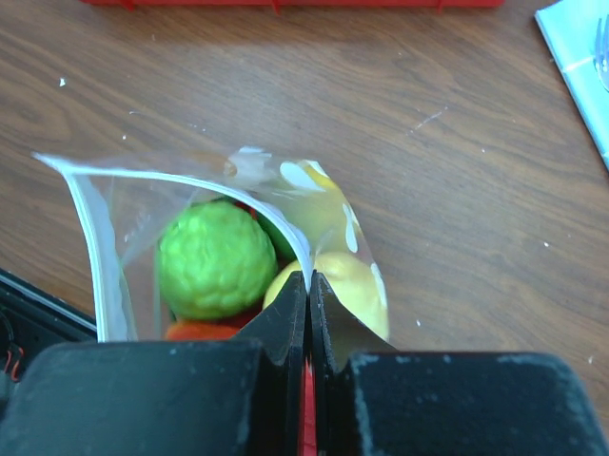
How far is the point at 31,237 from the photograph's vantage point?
406 mm

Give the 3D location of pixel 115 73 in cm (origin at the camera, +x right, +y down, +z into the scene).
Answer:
(-20.1, -16.4, 37.8)

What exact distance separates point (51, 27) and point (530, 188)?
502mm

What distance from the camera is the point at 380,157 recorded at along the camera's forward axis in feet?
1.169

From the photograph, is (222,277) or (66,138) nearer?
(222,277)

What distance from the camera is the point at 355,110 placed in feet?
1.164

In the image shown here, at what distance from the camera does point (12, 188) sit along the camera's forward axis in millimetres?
403

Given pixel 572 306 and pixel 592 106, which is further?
pixel 572 306

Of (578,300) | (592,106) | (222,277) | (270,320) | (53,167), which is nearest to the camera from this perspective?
(270,320)

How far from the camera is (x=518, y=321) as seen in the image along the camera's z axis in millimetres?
356

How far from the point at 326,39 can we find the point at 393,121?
0.100 meters

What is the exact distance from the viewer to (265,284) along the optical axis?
0.752 feet

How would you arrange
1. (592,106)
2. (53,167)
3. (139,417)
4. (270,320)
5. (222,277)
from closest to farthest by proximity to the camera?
(139,417), (270,320), (222,277), (592,106), (53,167)

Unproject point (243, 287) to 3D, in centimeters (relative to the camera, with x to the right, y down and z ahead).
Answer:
(-4.0, 3.1, 21.9)

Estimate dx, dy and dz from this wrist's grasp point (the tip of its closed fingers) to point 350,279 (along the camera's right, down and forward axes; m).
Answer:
(0.022, 0.007, 0.056)

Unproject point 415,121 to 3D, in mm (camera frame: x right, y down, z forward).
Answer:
(97, -106, 350)

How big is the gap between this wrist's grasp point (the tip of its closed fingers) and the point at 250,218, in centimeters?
9.6

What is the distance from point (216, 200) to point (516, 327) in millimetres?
305

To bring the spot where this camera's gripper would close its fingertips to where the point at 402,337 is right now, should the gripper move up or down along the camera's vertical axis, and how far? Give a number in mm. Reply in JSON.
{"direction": "down", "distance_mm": 85}

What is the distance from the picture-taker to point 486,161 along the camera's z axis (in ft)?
1.135

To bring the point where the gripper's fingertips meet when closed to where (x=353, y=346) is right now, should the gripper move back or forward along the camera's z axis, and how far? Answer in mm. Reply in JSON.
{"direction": "back", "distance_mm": 71}

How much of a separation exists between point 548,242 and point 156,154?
15.42 inches

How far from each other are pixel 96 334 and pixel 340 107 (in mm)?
357

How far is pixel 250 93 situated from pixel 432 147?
182 mm

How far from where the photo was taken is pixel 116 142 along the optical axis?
1.261 ft

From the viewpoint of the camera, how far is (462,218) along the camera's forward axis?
0.353 metres

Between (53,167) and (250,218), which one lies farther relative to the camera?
(53,167)
